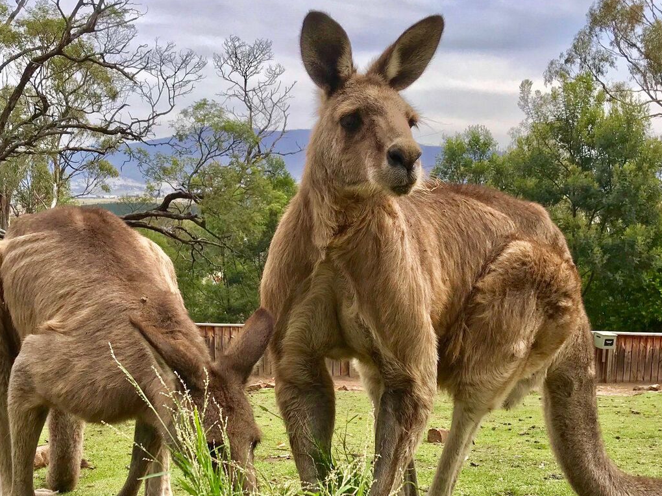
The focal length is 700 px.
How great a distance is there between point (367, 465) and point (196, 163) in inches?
926

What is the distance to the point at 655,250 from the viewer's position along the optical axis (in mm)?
20539

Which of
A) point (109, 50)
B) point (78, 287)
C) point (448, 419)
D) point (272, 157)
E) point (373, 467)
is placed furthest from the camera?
point (272, 157)

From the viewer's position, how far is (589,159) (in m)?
22.6

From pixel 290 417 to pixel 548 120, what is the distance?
22.1 metres

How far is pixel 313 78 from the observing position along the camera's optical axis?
12.6 ft

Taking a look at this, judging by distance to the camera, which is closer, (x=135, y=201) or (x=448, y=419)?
(x=448, y=419)

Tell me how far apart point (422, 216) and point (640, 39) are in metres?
37.5

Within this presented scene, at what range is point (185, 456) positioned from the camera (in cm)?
253

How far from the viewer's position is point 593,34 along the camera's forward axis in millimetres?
36430

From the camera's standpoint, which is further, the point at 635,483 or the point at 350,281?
the point at 635,483

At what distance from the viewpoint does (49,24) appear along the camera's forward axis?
22.8m

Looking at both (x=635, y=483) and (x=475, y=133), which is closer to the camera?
(x=635, y=483)

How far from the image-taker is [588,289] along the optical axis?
2226cm

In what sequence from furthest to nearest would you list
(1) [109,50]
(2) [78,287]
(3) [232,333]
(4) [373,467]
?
1. (1) [109,50]
2. (3) [232,333]
3. (2) [78,287]
4. (4) [373,467]

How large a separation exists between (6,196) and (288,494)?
30.7 m

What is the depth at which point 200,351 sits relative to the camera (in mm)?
3852

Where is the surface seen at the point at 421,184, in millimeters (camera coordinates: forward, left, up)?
(3555, -462, 324)

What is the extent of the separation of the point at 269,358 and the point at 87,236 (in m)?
2.00

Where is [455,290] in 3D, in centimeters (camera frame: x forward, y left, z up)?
(415, -74, -26)

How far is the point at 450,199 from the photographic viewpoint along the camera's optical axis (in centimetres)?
461

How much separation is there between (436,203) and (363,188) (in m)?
1.18

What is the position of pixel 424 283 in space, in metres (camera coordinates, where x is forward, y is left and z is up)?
(3.72, -0.50, -0.19)
